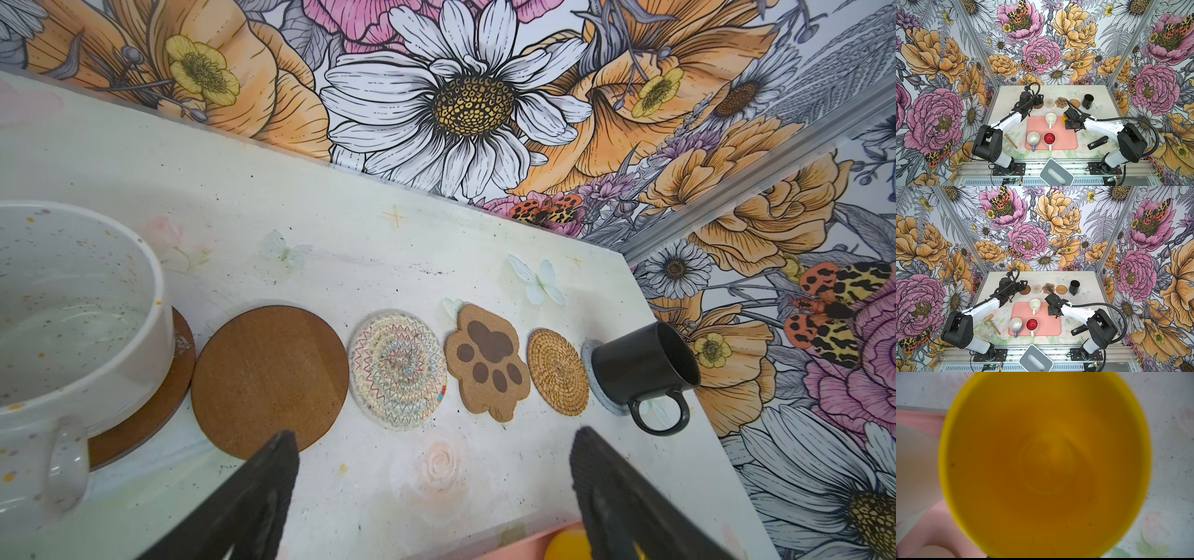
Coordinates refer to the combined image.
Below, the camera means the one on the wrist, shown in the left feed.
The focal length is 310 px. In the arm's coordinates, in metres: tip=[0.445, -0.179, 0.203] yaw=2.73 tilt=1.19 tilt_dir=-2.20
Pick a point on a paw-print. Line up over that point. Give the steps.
Paw-print: pixel (486, 360)
Where the gripper would land: (302, 501)
Offset right in the picture ≈ 0.170 m
Offset up in the picture ≈ 0.129 m
Picture right, in the arm's axes = (cos(yaw), sin(yaw)) = (cos(2.73), sin(2.73)) = (-0.916, 0.400)
Picture up, in the arm's axes = (-sin(yaw), cos(yaw)) = (-0.400, -0.916)
Move = offset right * picture right + offset up * picture up = 0.170 * (-0.916, 0.400) + 0.129 * (-0.400, -0.916) = (-0.207, -0.050) m
Target = tip + move = (0.445, -0.179) + (-0.207, -0.050) = (0.238, -0.229) m
Length of the move = sqrt((-0.207)^2 + (-0.050)^2) = 0.213 m
Lined up to begin with (within 0.02 m)? 0.213 >= 0.02, so no
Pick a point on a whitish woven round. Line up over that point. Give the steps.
Whitish woven round: pixel (398, 371)
Where the gripper would land: (302, 501)
Offset right in the picture ≈ 0.062 m
Offset up in the picture ≈ 0.096 m
Picture right, in the arm's axes = (cos(yaw), sin(yaw)) = (cos(2.73), sin(2.73)) = (-0.916, 0.400)
Picture up, in the arm's axes = (-sin(yaw), cos(yaw)) = (-0.400, -0.916)
Move = offset right * picture right + offset up * picture up = 0.062 * (-0.916, 0.400) + 0.096 * (-0.400, -0.916) = (-0.095, -0.063) m
Target = tip + move = (0.445, -0.179) + (-0.095, -0.063) = (0.350, -0.242) m
Length of the move = sqrt((-0.095)^2 + (-0.063)^2) = 0.114 m
Lined up to begin with (within 0.02 m)? 0.114 >= 0.02, so no
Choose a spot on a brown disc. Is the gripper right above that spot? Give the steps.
Brown disc: pixel (269, 379)
Where the gripper would land: (302, 501)
Offset right in the picture ≈ -0.043 m
Offset up in the picture ≈ 0.069 m
Picture right, in the arm's axes = (cos(yaw), sin(yaw)) = (cos(2.73), sin(2.73)) = (-0.916, 0.400)
Picture up, in the arm's axes = (-sin(yaw), cos(yaw)) = (-0.400, -0.916)
Move = offset right * picture right + offset up * picture up = -0.043 * (-0.916, 0.400) + 0.069 * (-0.400, -0.916) = (0.012, -0.080) m
Target = tip + move = (0.445, -0.179) + (0.012, -0.080) = (0.457, -0.259) m
Length of the move = sqrt(0.012^2 + (-0.080)^2) = 0.081 m
Lined up (within 0.02 m)? 0.081 >= 0.02, so no
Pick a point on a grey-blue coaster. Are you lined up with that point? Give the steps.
Grey-blue coaster: pixel (594, 383)
Where the gripper would land: (302, 501)
Offset right in the picture ≈ 0.360 m
Offset up in the picture ≈ 0.136 m
Picture right, in the arm's axes = (cos(yaw), sin(yaw)) = (cos(2.73), sin(2.73)) = (-0.916, 0.400)
Picture up, in the arm's axes = (-sin(yaw), cos(yaw)) = (-0.400, -0.916)
Move = offset right * picture right + offset up * picture up = 0.360 * (-0.916, 0.400) + 0.136 * (-0.400, -0.916) = (-0.384, 0.019) m
Target = tip + move = (0.445, -0.179) + (-0.384, 0.019) = (0.061, -0.160) m
Length of the move = sqrt((-0.384)^2 + 0.019^2) = 0.384 m
Lined up (within 0.02 m)? 0.384 >= 0.02, so no
